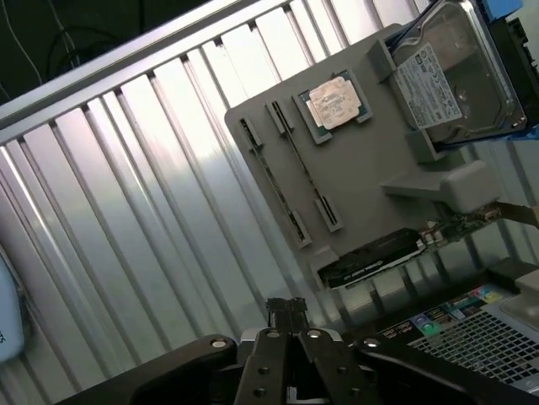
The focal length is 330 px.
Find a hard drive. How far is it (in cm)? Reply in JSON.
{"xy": [446, 76], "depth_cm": 24.4}
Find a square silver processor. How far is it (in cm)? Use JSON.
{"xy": [335, 102], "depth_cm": 33.0}
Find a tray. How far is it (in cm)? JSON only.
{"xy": [371, 170], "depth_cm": 34.8}
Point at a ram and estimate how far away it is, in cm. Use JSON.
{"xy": [271, 180], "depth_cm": 34.7}
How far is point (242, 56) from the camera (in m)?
0.349
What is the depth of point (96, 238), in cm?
36.6
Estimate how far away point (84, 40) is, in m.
1.160
